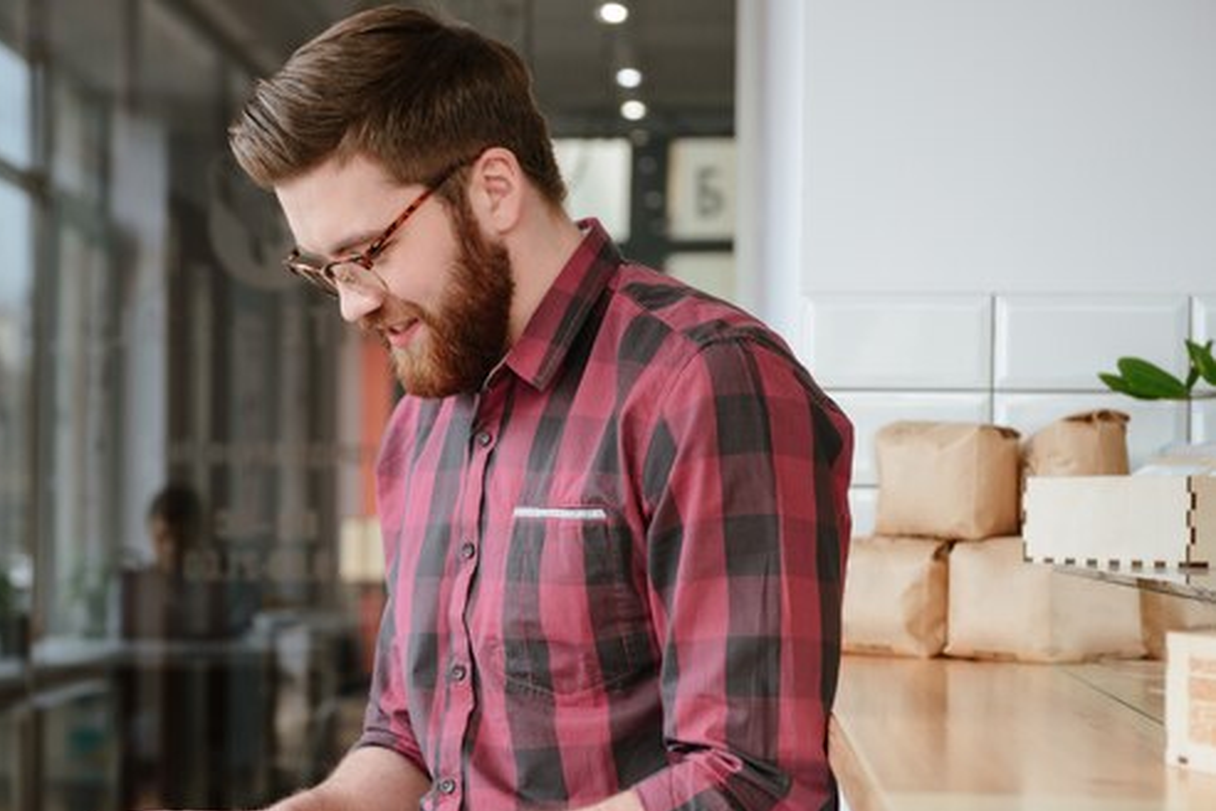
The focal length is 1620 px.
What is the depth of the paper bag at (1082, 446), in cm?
206.2
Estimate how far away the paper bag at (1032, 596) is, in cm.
200.6
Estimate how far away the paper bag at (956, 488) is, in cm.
211.1
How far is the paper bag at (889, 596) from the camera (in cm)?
207.8
